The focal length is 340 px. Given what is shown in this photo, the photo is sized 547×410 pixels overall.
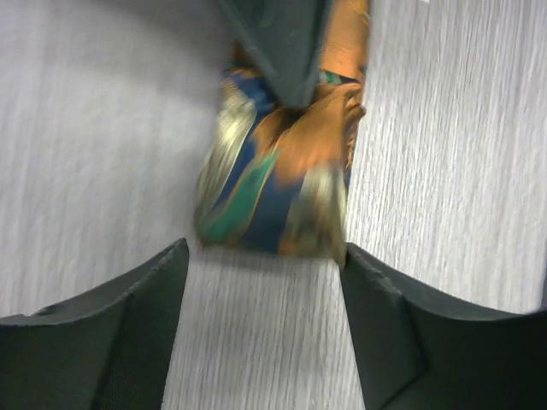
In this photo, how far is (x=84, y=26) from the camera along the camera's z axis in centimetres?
16.0

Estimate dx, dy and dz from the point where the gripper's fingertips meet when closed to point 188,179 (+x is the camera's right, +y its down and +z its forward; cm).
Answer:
(-3.9, -3.2, 1.6)

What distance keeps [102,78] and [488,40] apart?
206 mm

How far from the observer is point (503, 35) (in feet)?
0.61

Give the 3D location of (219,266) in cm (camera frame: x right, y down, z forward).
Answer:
(-2.7, 3.0, 16.7)

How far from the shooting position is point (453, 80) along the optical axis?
7.19 inches

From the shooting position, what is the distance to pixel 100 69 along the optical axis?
161 millimetres

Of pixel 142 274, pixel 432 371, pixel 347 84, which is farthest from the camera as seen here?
pixel 347 84

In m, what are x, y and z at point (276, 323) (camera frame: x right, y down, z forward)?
(0.001, 0.059, 0.170)

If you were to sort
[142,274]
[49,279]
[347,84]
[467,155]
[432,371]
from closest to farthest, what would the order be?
[432,371], [142,274], [347,84], [49,279], [467,155]

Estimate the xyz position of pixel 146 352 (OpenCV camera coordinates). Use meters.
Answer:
(-0.035, 0.040, 0.091)

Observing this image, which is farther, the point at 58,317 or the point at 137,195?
the point at 137,195

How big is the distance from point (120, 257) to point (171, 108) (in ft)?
0.25

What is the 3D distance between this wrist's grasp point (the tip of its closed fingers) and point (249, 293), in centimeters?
3.3

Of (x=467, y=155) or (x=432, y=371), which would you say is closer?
(x=432, y=371)

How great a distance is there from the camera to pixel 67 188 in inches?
6.25

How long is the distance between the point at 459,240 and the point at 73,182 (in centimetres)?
20.1

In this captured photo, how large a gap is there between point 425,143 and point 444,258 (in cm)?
6.3

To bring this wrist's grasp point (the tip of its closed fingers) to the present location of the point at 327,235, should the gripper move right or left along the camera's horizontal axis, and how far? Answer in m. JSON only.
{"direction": "right", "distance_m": 0.023}

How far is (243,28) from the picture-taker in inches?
4.59

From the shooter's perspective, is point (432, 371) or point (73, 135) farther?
point (73, 135)

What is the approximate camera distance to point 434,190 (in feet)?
0.59

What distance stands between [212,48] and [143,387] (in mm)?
150

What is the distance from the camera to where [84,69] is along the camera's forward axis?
160 mm

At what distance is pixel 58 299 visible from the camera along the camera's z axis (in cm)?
15.8

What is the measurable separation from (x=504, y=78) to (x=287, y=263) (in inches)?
6.29

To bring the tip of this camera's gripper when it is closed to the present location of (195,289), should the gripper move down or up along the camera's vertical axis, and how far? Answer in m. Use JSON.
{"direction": "down", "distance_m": 0.022}
